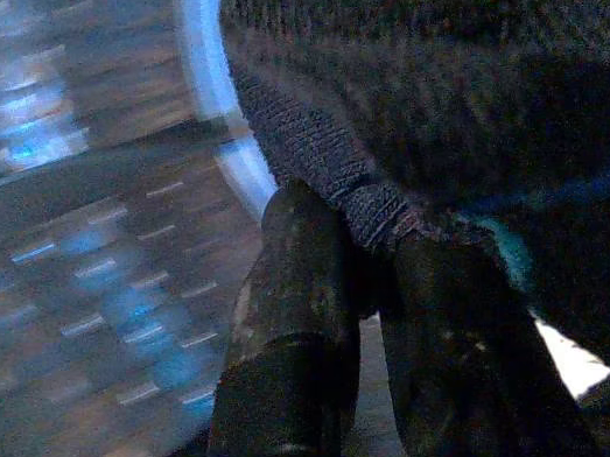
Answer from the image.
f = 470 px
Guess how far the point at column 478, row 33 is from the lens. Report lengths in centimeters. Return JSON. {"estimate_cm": 6.9}
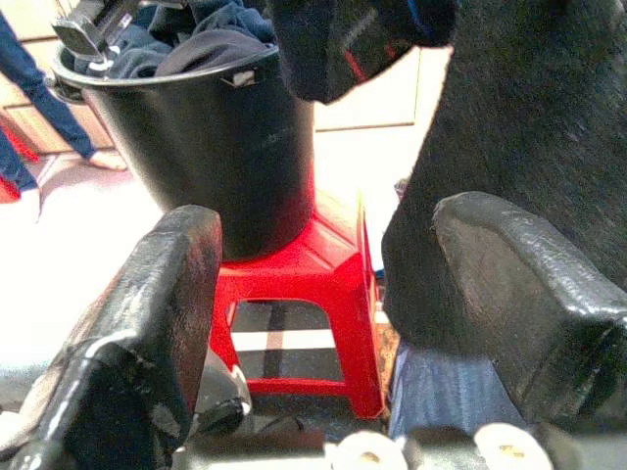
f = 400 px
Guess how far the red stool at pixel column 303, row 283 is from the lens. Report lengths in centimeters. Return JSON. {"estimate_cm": 52.7}
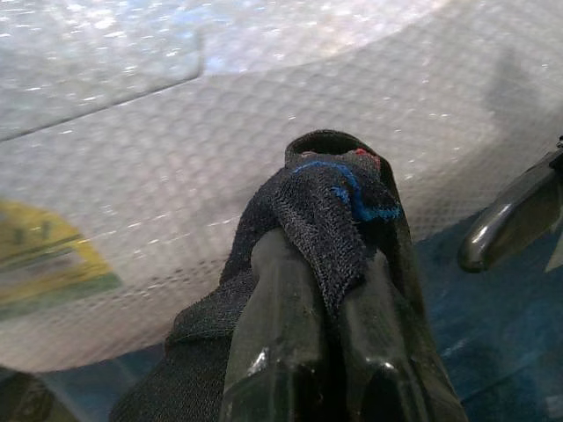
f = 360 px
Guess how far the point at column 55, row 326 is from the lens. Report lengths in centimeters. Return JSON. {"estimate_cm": 22.0}
